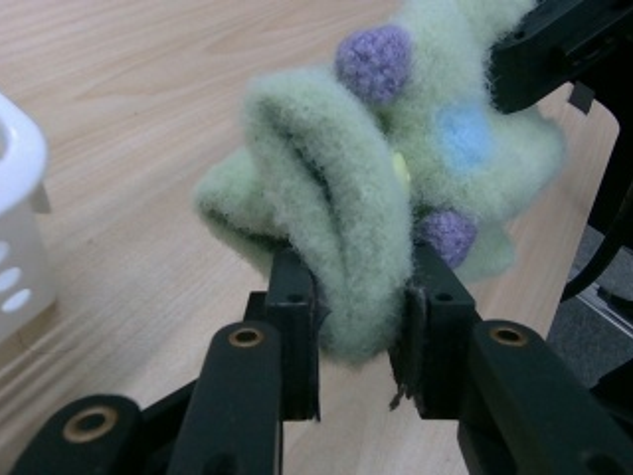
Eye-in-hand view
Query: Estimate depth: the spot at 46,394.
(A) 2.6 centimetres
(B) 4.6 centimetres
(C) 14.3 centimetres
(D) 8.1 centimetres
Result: C
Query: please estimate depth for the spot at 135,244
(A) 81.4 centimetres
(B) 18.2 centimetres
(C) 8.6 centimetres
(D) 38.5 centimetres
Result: B
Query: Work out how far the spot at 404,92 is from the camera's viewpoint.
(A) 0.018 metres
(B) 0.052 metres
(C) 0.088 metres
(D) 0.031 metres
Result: C
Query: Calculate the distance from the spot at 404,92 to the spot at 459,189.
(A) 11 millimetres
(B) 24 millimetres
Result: B
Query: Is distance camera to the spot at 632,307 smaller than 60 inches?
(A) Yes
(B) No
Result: A
